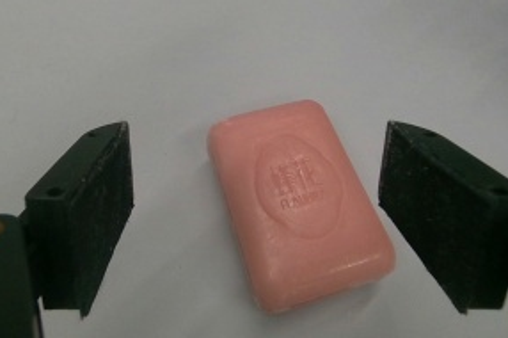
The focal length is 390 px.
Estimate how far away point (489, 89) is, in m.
0.20
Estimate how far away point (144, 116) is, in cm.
19.3
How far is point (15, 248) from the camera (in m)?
0.06
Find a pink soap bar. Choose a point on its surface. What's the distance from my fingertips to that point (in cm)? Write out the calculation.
Where the fingertips would meet: pixel (251, 146), depth ≈ 11.2 cm
Pink soap bar: pixel (317, 251), depth ≈ 13.1 cm
Ahead = object depth - fingertip depth = 13.1 - 11.2 = 1.9 cm
Right of the fingertips ≈ 2.4 cm
Down from the fingertips ≈ 3.7 cm
Total distance = √(ahead² + right² + down²) = √(1.9² + 2.4² + 3.7²) = 4.8 cm
